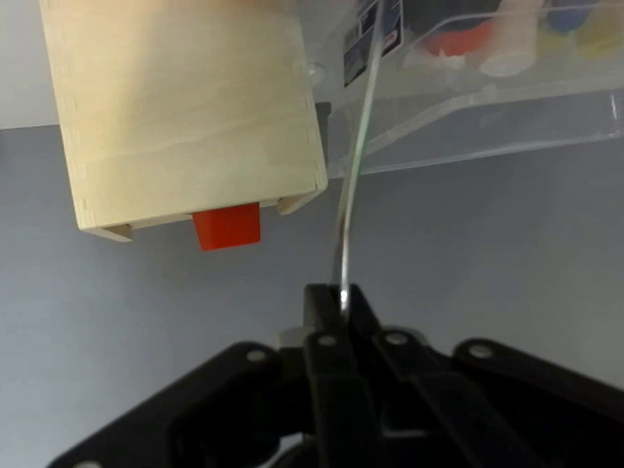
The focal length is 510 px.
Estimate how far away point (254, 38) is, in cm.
28.3
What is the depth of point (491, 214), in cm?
63.1
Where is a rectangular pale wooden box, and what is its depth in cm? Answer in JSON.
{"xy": [180, 74], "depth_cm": 28.1}
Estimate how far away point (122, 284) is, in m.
0.548
